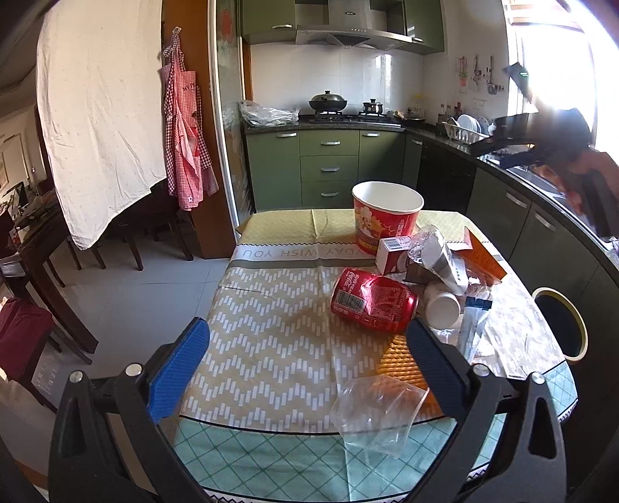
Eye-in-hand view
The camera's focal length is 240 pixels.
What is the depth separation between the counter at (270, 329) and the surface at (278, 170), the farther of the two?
149 centimeters

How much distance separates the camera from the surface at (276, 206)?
201 centimeters

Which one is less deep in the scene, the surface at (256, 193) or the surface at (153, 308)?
the surface at (153, 308)

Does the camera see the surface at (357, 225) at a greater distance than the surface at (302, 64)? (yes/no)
no

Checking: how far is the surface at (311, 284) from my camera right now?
38 centimeters

